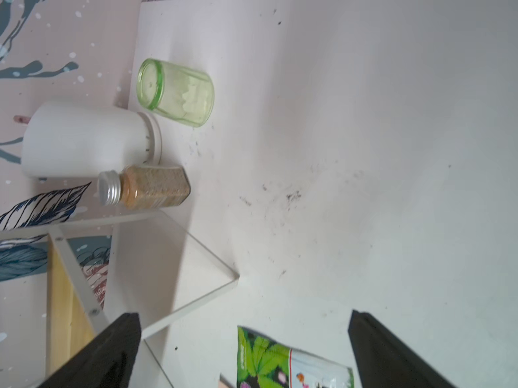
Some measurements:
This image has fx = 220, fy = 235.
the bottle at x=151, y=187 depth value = 12.0 in.
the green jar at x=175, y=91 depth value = 10.8 in.
